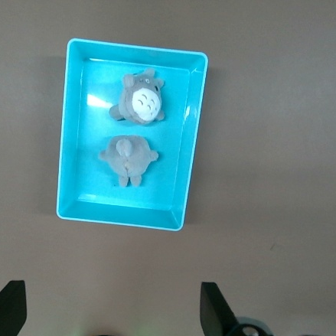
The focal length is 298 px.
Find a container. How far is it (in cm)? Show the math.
Pixel: (64, 138)
Opposite edges: (118, 224), (138, 46)
Size in the image = √((138 − 118)² + (224 − 46)²) = 179 px
True size ≈ 32.4 cm
Distance = focal length × true size / size in the image = 298 × 32.4 / 179 = 53.9 cm
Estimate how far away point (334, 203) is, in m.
0.660
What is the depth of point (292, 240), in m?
0.679
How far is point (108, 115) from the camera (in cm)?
62.3
